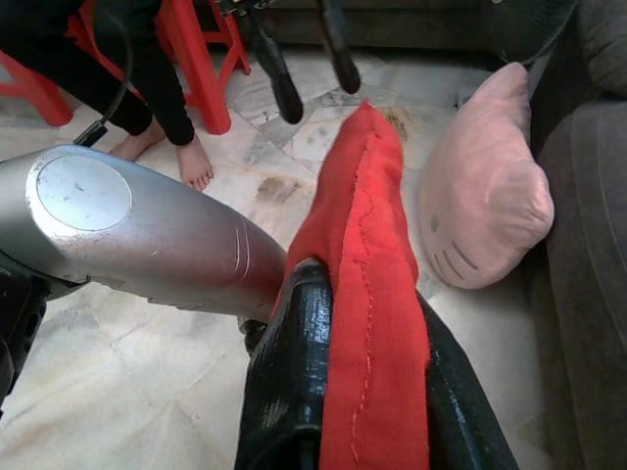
1. How far from the camera would you say the spot at x=278, y=133 is? Answer in a sentence.
The depth is 119.1 centimetres.
2. What's the camera's distance to the spot at x=163, y=72? Tell me briefly.
Roughly 89.9 centimetres from the viewpoint.
3. how far away is the spot at x=67, y=217 from the camera in this shot
Tell me briefly.
Close to 23.3 centimetres.
